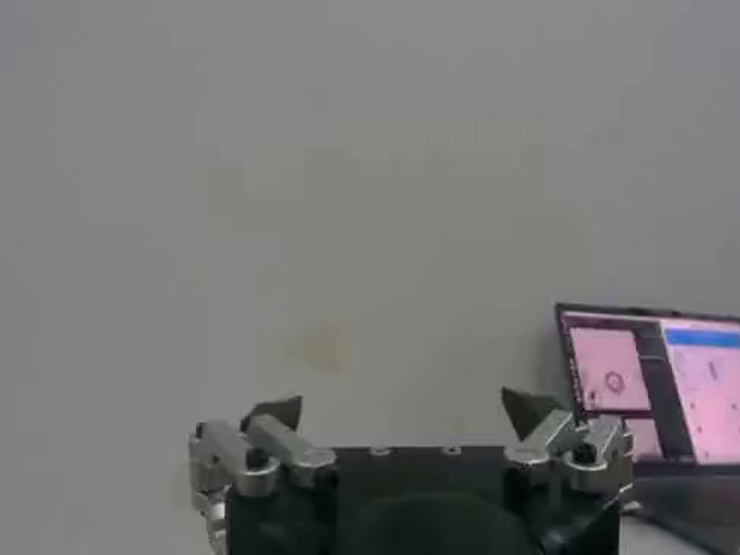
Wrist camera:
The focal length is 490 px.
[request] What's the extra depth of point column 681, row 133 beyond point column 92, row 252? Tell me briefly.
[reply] 162 millimeters.
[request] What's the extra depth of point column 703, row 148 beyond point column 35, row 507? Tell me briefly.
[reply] 205 millimeters.
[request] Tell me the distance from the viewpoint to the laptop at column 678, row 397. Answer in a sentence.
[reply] I'd say 685 millimeters.
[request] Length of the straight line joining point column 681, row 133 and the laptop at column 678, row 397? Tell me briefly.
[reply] 434 millimeters or so.
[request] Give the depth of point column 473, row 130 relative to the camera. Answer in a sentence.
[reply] Its depth is about 730 millimeters.
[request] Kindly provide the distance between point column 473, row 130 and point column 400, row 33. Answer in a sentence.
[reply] It comes to 175 millimeters.
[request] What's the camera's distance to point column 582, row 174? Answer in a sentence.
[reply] Point column 582, row 174 sits about 761 millimeters away.
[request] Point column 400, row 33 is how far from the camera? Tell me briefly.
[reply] Roughly 714 millimeters from the viewpoint.
